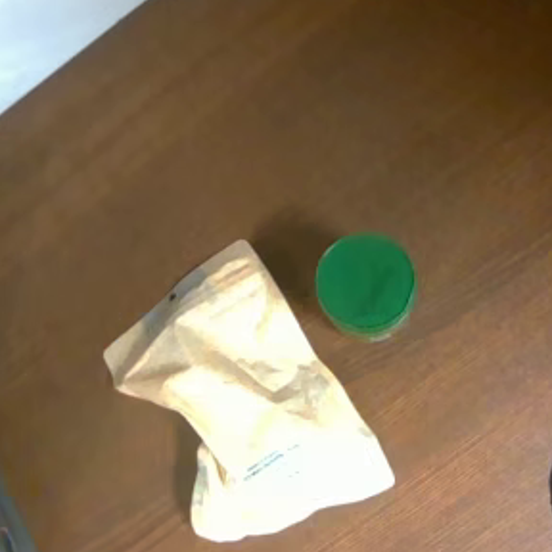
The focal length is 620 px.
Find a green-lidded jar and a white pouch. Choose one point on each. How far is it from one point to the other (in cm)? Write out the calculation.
Green-lidded jar: pixel (367, 275), depth ≈ 41.6 cm
White pouch: pixel (213, 359), depth ≈ 46.9 cm
Gap across the image ≈ 12.4 cm
Depth gap = 46.9 - 41.6 = 5.3 cm
Distance = √(gap across the image² + depth gap²) = √(12.4² + 5.3²) = 13.5 cm
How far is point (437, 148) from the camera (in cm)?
51.4
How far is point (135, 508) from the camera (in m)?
0.490
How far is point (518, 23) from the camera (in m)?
0.528
